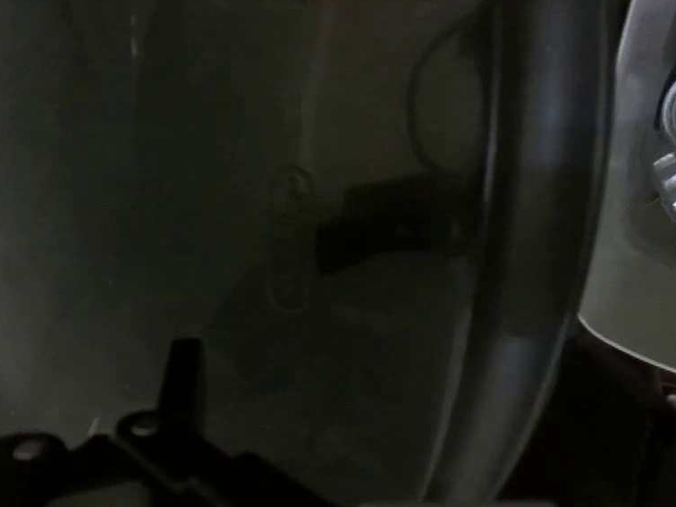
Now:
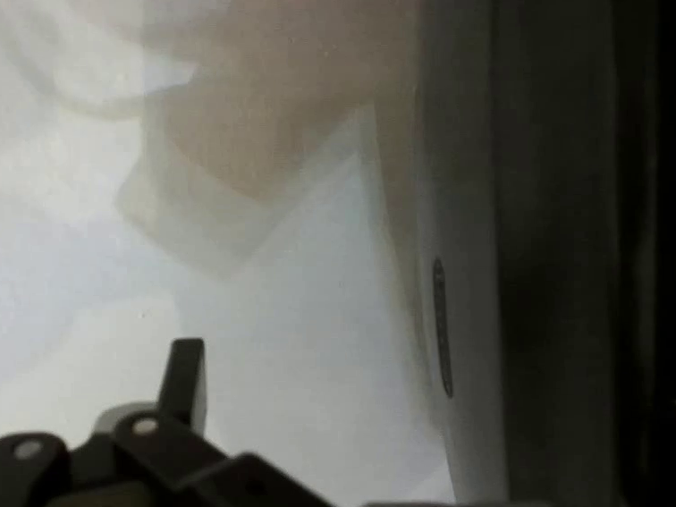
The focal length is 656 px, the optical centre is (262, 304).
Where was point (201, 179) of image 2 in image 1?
out of view
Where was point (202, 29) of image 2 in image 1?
out of view
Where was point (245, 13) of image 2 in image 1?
out of view
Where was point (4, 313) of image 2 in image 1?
out of view
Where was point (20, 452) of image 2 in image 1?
on the gripper
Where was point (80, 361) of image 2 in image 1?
out of view
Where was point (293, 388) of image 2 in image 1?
out of view
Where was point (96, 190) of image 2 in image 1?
out of view
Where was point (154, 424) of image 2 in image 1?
on the gripper
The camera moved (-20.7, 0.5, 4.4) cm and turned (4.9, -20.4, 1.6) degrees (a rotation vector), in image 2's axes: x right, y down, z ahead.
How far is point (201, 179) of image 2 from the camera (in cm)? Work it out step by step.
In image 1: out of view, so can't triangulate
Depth by eye ≈ 31.8 cm
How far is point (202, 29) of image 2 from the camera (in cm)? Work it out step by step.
In image 1: out of view, so can't triangulate
Depth by eye ≈ 30.6 cm
